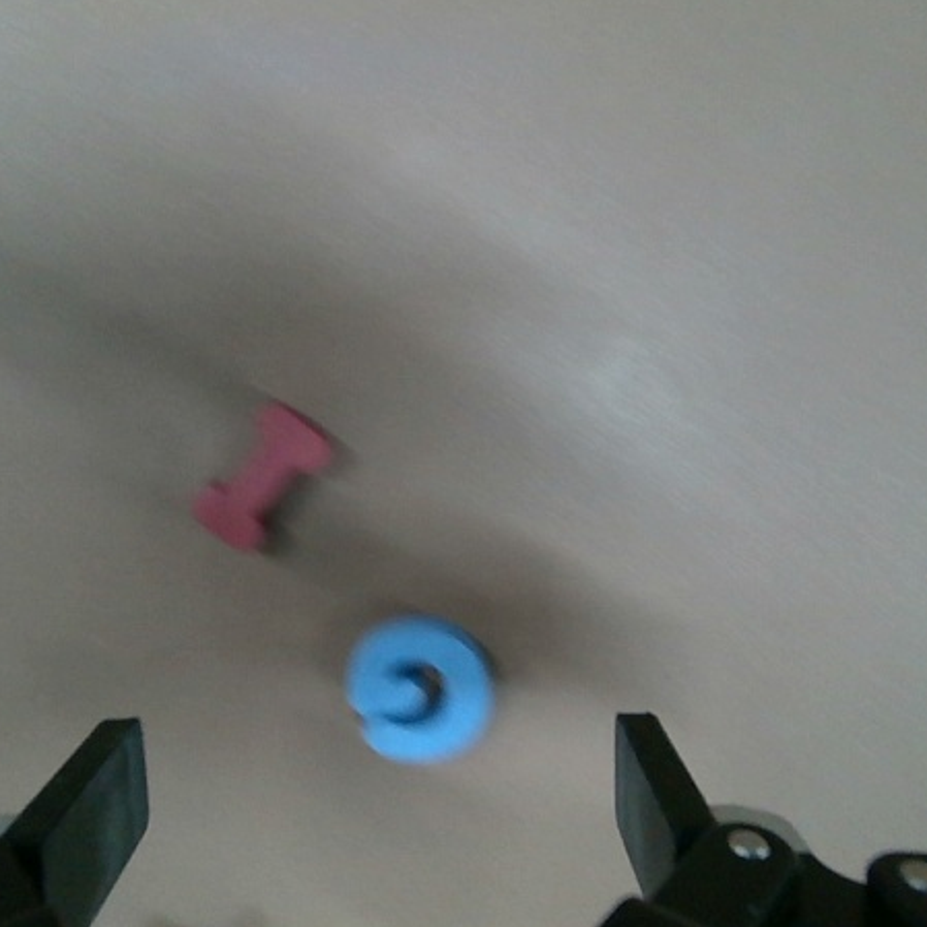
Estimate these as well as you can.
<question>Is the round blue letter @ (420, 690) narrow enough for a 1.4 cm grip?</question>
<answer>no</answer>
<question>To bring the dark red letter @ (265, 477) to the round blue letter @ (420, 690), is the motion to the right or to the left in the image?</question>
<answer>right</answer>
<question>Looking at the picture, is the dark red letter @ (265, 477) down or up from the round blue letter @ (420, 690)? Just say which.</question>
<answer>up</answer>
